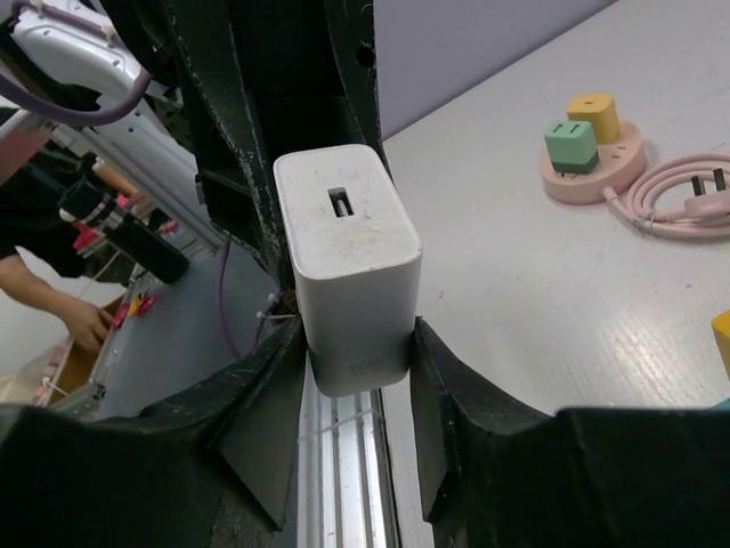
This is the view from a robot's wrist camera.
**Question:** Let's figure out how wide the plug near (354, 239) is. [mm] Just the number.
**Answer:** 29

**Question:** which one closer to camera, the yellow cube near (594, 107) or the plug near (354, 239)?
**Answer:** plug

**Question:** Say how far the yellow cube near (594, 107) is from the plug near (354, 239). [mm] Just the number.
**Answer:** 423

